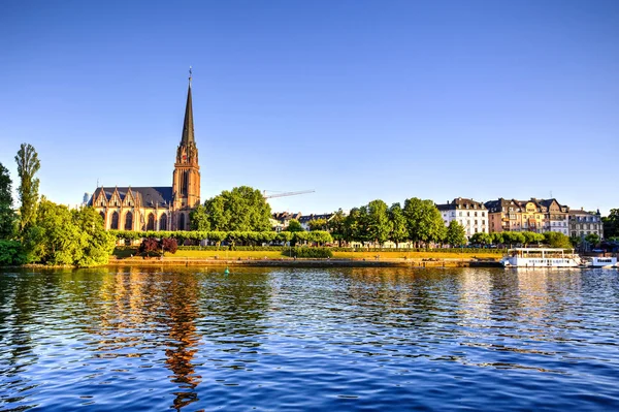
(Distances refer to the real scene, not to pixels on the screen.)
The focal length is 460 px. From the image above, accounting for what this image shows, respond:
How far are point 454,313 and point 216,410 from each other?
24.6m

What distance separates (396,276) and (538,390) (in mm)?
60814

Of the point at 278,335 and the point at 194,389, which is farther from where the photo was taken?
the point at 278,335

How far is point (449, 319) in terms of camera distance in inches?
1229

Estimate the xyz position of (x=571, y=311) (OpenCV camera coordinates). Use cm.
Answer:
(2027, 816, 3594)

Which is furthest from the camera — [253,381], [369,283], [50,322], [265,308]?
[369,283]

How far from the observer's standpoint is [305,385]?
1595cm

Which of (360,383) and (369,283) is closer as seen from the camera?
(360,383)

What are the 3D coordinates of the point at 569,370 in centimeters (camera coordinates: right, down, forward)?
(1040, 655, 1852)

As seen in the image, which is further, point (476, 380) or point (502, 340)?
point (502, 340)

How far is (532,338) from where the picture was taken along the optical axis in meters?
25.0

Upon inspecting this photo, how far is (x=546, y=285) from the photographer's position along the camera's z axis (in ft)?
199

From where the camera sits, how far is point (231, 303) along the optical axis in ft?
129

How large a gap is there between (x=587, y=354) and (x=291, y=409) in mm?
15309

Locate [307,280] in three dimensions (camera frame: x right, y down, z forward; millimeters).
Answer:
(-221, 10592, 66125)

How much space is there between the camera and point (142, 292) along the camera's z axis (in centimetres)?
4703

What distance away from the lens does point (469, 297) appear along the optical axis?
44.7 m

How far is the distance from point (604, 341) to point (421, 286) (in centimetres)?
3260

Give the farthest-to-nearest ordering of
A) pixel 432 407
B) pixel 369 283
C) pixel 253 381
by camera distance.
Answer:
pixel 369 283 > pixel 253 381 > pixel 432 407

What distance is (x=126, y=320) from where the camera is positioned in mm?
29906

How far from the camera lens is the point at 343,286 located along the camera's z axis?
56281 mm

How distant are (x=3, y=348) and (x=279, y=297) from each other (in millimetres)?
24690

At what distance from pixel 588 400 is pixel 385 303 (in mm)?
25523
